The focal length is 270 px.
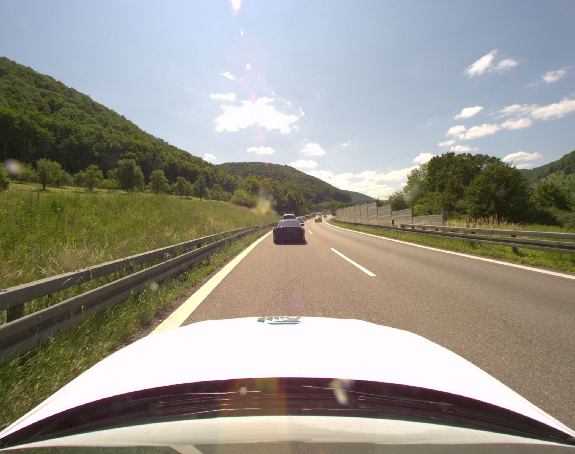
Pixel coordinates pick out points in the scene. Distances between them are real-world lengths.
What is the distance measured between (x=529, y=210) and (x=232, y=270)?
2045 inches

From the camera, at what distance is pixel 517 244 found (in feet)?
30.5

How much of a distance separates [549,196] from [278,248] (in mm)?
65574

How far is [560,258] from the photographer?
27.1 feet

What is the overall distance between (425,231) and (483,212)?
3901cm

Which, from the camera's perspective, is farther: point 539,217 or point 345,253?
point 539,217

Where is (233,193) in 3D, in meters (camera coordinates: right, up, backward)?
(-15.82, 9.67, -76.00)

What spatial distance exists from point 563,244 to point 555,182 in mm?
63831

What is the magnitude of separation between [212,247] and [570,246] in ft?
34.2

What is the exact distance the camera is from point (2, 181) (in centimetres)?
4742

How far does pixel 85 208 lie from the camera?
37.2ft

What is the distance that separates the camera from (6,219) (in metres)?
7.64

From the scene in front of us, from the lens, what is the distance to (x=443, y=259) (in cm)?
947

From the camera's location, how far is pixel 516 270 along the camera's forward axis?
7.39 meters

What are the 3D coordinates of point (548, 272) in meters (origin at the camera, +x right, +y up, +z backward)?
(6.63, -1.13, -7.18)

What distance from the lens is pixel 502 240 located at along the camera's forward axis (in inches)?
392

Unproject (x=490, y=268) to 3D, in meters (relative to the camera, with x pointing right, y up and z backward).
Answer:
(5.69, -1.13, -7.82)

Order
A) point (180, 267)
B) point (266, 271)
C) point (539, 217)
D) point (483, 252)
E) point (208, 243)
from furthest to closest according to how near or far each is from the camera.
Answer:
1. point (539, 217)
2. point (483, 252)
3. point (208, 243)
4. point (266, 271)
5. point (180, 267)

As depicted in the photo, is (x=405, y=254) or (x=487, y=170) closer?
(x=405, y=254)

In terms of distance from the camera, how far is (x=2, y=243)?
6756mm

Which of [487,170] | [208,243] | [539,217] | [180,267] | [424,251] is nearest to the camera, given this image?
[180,267]

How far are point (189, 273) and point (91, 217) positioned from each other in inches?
253

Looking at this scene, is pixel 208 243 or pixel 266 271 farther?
pixel 208 243
